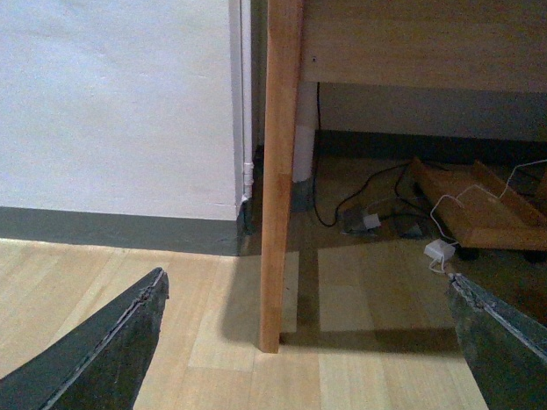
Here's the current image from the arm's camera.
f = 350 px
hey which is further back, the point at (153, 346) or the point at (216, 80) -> point at (216, 80)
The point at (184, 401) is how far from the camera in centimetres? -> 58.1
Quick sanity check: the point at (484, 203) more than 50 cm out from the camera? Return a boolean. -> true
